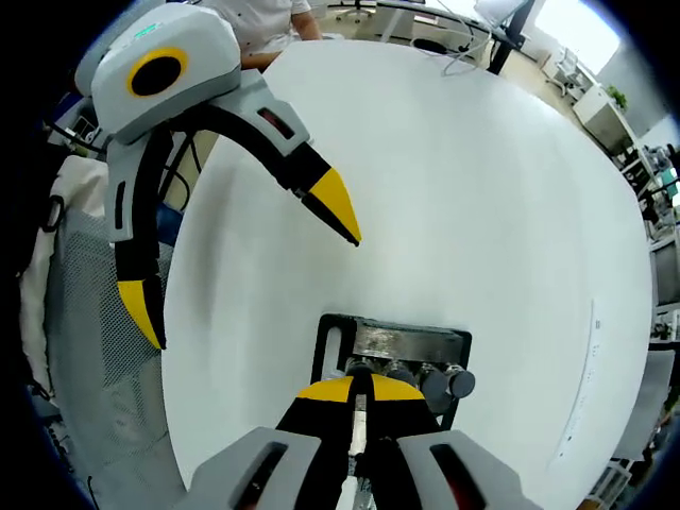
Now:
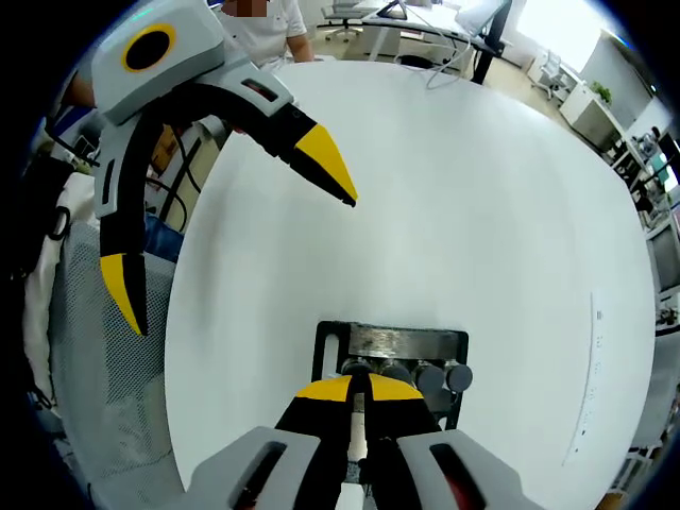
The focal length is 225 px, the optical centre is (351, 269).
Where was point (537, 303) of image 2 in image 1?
[539, 307]
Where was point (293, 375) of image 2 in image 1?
[293, 368]
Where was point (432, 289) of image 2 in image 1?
[439, 287]
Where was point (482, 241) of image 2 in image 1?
[491, 241]
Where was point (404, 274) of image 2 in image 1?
[411, 270]
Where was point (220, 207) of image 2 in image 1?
[221, 191]
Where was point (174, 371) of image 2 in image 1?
[172, 360]
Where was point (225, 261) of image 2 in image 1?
[225, 249]
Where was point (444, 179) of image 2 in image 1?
[457, 173]
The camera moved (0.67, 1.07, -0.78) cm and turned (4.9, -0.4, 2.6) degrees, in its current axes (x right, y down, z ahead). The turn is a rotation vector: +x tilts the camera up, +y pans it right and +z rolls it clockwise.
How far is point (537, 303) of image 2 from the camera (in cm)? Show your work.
Match in image 1: (539, 307)
Lens distortion: too large to triangulate
Estimated depth ≈ 19.3 cm
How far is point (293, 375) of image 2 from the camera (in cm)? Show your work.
Match in image 1: (293, 368)
Lens distortion: too large to triangulate
Estimated depth ≈ 18.0 cm
